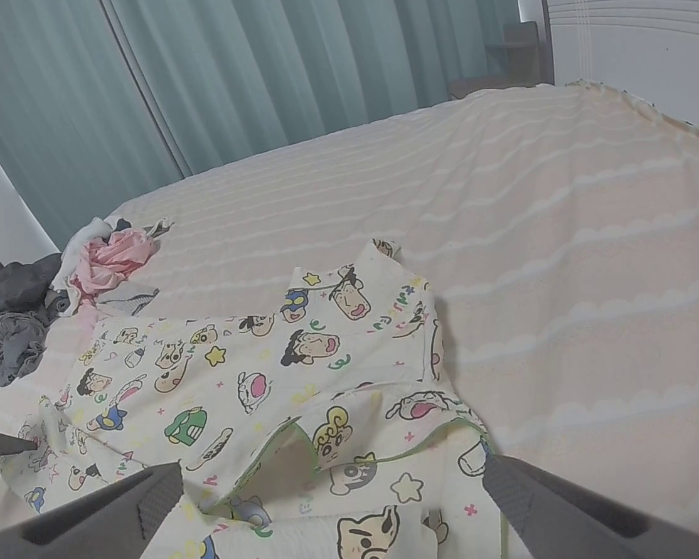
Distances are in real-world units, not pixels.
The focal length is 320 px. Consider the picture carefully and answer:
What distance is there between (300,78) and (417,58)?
1.680 ft

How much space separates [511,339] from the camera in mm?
261

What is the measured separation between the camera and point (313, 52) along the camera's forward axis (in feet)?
4.01

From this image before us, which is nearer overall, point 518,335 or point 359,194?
point 518,335

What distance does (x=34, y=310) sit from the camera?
0.58m

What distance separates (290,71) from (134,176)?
3.593ft

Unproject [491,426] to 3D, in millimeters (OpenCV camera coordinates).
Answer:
(106, 106, 215)

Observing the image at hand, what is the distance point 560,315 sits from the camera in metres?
0.24

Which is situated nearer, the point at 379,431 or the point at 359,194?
the point at 379,431

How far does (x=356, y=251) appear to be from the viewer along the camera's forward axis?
0.46 meters

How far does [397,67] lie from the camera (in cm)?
125.4

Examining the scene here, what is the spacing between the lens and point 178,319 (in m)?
0.44

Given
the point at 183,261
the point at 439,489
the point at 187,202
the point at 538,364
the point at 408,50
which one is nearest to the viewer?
the point at 439,489

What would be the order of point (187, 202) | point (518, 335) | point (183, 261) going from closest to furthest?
point (518, 335) < point (183, 261) < point (187, 202)

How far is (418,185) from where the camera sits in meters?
0.56

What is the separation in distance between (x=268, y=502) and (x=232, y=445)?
0.06 meters

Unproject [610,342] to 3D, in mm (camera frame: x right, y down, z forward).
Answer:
(197, 44, 204)

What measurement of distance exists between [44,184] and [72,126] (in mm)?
592

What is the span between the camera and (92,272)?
57.8cm

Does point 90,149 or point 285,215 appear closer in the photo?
point 285,215

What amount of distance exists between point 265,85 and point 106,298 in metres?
1.18

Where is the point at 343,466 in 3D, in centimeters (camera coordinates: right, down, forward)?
(-0.3, 14.5, 23.0)

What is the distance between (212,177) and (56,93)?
133.1 cm
